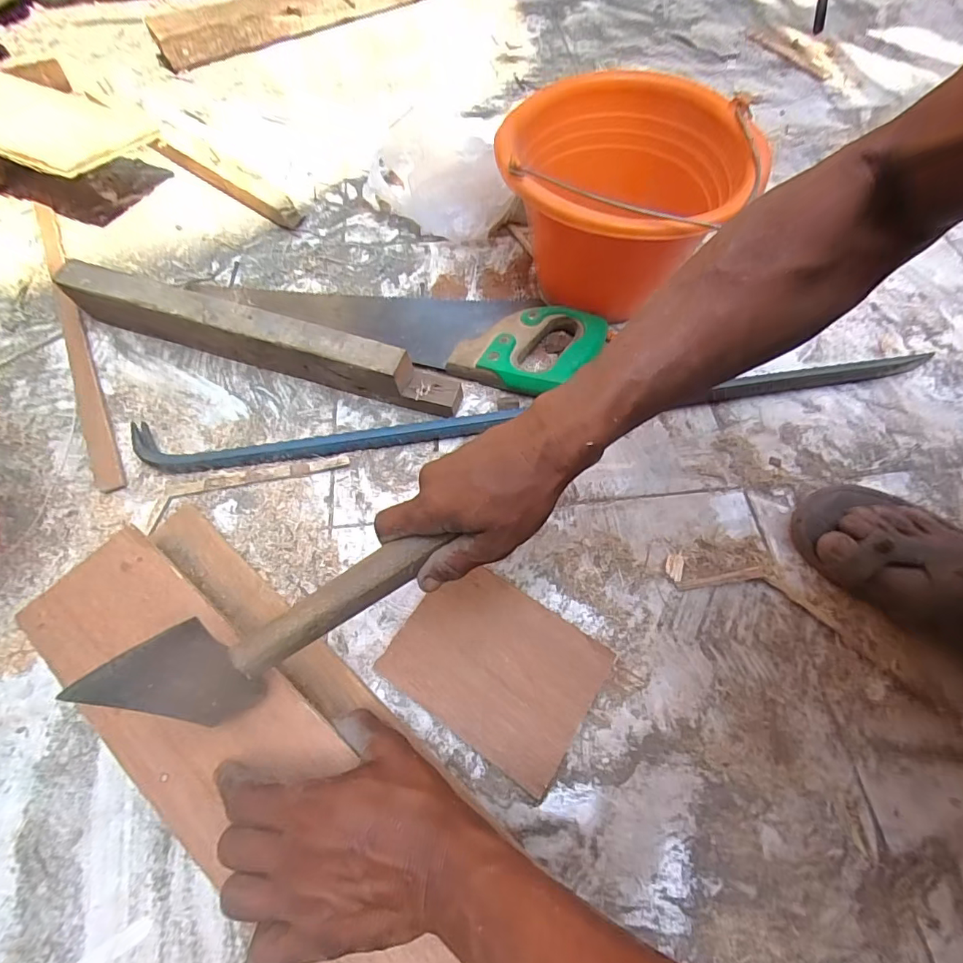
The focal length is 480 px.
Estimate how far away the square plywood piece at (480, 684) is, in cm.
39.0
